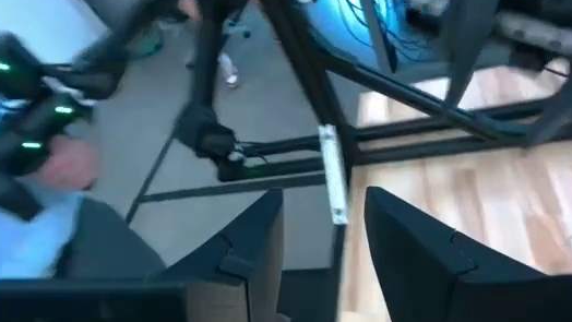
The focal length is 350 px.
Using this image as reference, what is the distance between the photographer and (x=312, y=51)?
0.476 meters

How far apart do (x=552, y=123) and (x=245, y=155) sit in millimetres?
598

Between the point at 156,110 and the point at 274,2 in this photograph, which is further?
the point at 156,110

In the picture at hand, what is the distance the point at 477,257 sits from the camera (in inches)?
2.55

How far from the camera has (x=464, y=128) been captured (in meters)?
0.513

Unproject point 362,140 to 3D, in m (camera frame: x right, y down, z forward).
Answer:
(0.142, -0.039, 0.651)

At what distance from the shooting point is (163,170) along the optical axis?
2.514 m

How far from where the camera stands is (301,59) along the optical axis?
483 millimetres

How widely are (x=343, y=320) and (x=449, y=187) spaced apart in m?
0.244

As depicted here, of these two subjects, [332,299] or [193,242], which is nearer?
[332,299]

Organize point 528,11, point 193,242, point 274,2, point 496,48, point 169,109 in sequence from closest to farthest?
point 528,11
point 496,48
point 274,2
point 193,242
point 169,109

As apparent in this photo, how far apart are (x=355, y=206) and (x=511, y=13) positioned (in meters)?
0.403

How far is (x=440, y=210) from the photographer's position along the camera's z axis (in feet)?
1.656

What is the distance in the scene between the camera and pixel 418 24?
252 millimetres

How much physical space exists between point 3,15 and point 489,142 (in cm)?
367.1

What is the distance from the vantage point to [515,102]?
549 mm

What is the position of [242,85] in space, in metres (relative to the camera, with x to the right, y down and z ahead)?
(-0.342, -0.607, 2.836)

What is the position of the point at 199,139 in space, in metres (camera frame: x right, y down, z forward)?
(-0.160, -0.041, 0.662)

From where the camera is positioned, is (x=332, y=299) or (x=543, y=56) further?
(x=332, y=299)

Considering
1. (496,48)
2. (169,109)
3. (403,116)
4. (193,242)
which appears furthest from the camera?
(169,109)

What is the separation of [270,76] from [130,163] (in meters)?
1.262

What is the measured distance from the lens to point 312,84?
1.677 ft
